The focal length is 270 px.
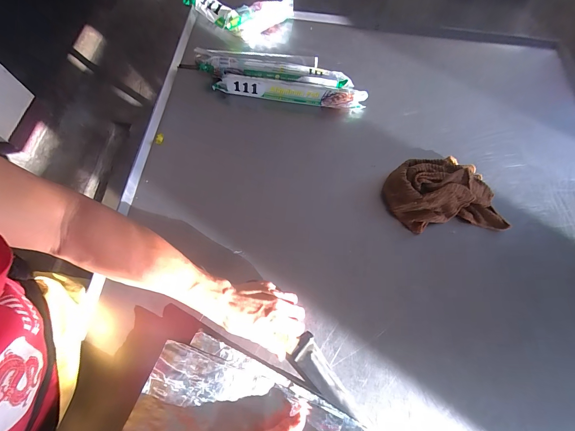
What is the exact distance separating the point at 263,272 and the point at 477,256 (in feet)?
1.359

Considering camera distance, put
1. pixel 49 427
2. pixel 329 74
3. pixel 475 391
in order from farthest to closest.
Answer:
pixel 329 74
pixel 475 391
pixel 49 427

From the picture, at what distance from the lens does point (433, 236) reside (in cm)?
52.5

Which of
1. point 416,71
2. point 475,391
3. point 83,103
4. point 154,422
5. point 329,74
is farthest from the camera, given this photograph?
point 83,103

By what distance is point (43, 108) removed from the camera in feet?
4.770

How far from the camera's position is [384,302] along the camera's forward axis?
0.481 meters

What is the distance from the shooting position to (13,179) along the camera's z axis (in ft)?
0.868

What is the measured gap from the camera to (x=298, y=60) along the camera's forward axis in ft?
2.063

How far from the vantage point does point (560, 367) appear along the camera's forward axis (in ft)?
1.478

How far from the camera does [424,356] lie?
17.84 inches

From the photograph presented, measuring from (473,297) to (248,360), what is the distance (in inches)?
16.39

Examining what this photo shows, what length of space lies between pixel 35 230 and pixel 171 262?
0.144 m

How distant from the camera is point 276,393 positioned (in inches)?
16.34

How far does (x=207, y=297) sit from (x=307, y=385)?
0.219 metres

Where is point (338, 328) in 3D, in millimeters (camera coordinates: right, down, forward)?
(89, 197, 464)

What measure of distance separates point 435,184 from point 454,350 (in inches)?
11.95

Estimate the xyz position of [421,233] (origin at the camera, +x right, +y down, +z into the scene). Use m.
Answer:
(0.269, 0.037, 0.533)

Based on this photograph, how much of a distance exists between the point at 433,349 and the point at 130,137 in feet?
5.300

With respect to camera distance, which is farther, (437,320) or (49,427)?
(437,320)

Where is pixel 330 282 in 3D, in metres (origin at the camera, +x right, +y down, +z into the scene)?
(0.081, 0.125, 0.498)

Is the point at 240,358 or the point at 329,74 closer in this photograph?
the point at 240,358

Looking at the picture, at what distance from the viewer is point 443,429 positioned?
0.416 metres
